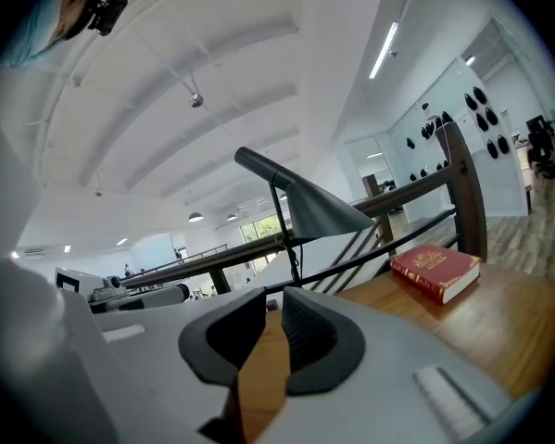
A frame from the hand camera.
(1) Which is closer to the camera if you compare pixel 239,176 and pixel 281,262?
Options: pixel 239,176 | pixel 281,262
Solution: pixel 281,262
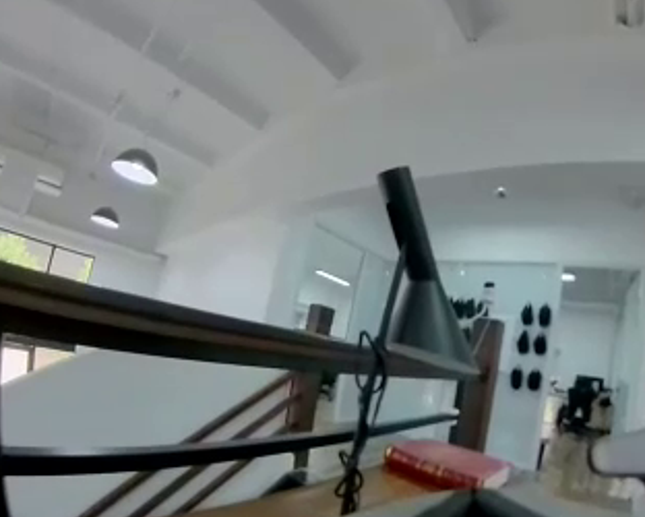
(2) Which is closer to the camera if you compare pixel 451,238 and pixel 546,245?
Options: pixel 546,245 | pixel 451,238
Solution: pixel 546,245
